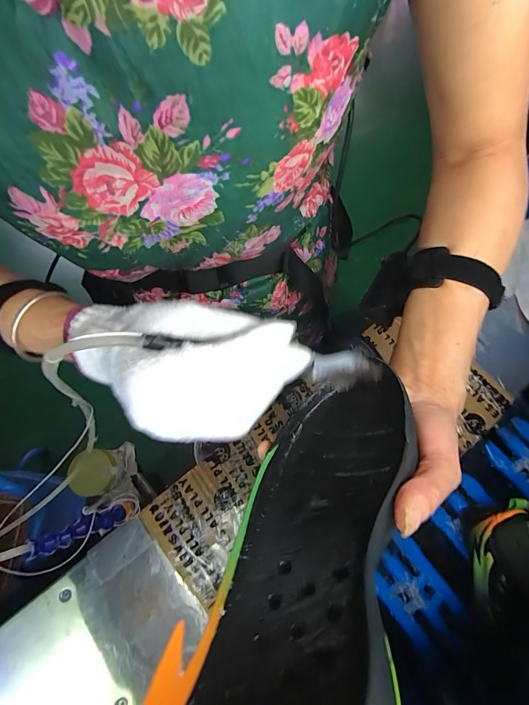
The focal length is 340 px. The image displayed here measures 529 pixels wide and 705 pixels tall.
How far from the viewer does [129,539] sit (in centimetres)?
50.9

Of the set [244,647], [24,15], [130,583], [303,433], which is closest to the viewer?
[24,15]

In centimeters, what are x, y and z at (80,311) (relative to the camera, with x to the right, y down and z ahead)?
(-12.9, -2.9, 23.9)

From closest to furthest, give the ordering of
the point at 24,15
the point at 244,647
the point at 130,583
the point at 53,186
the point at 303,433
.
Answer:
the point at 24,15 < the point at 244,647 < the point at 53,186 < the point at 303,433 < the point at 130,583

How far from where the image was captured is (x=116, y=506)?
1.633ft

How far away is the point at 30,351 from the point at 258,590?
0.794 feet

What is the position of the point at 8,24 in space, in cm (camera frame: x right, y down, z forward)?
(-9.2, -11.8, 12.1)

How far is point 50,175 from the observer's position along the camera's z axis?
0.530 ft

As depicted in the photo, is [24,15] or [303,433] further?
[303,433]

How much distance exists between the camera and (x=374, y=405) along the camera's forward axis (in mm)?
243

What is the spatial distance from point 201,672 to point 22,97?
0.243 m

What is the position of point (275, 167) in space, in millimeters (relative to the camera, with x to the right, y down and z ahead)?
(6, -105, 191)

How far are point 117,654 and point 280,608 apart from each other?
477mm

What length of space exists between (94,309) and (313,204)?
0.685 feet

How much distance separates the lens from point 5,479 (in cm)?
72.1

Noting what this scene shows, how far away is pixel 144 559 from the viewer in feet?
1.654

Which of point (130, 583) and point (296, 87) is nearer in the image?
point (296, 87)

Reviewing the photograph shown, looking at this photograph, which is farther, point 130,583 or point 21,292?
point 130,583

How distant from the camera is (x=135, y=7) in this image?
118 millimetres

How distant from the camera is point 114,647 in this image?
47.3 cm

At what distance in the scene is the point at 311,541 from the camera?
0.182 metres

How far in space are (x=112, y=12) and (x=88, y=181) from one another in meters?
0.068

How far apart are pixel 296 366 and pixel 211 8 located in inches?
6.68
